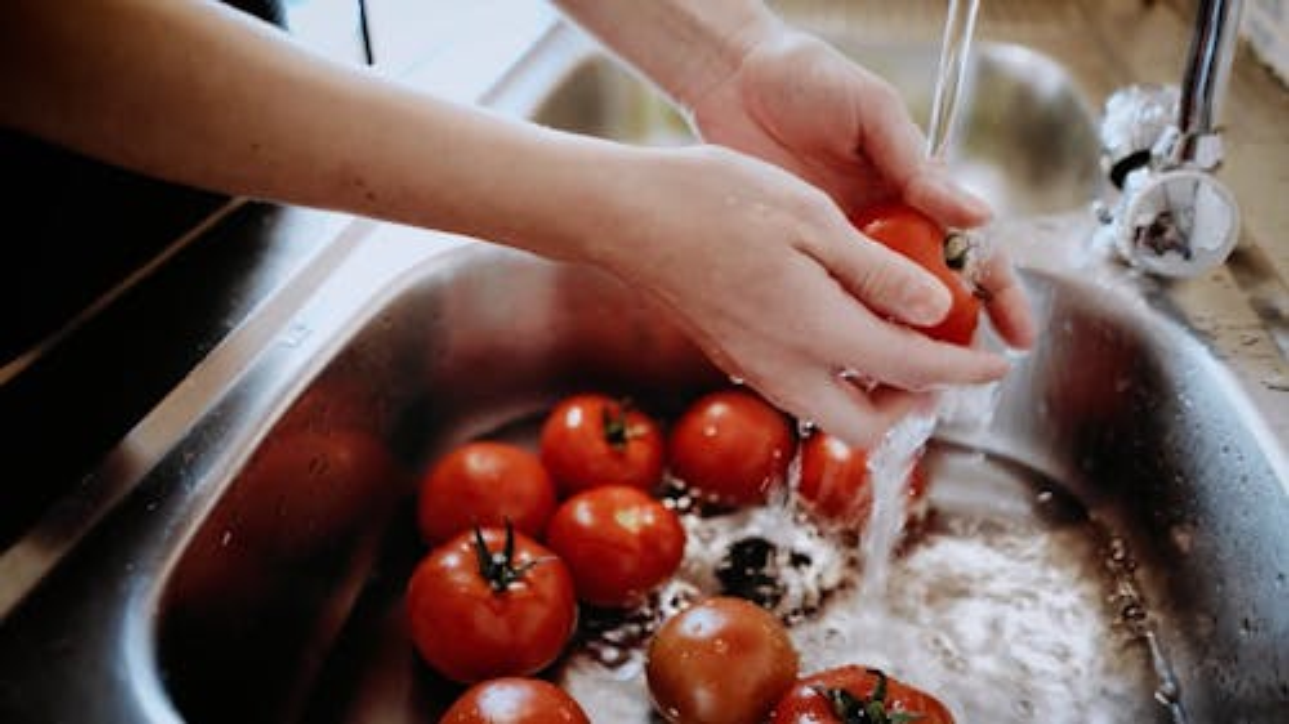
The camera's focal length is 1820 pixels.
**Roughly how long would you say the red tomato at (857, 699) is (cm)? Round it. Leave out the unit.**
7

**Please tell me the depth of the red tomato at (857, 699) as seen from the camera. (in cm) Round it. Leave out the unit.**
73

